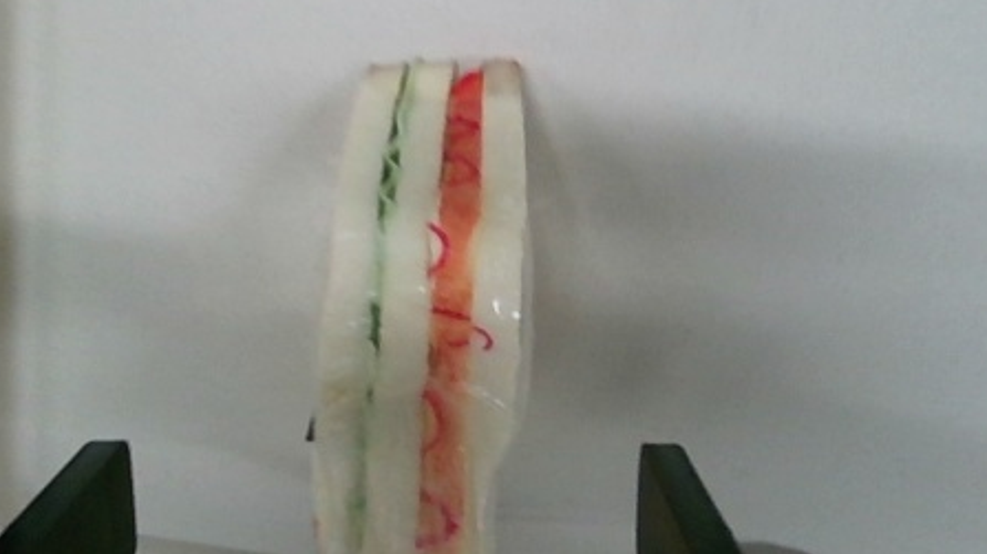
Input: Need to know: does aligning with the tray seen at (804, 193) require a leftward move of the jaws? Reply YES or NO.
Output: NO
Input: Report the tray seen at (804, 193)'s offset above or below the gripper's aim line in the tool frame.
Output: 32 mm up
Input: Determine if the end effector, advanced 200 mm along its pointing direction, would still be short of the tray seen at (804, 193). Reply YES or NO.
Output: NO
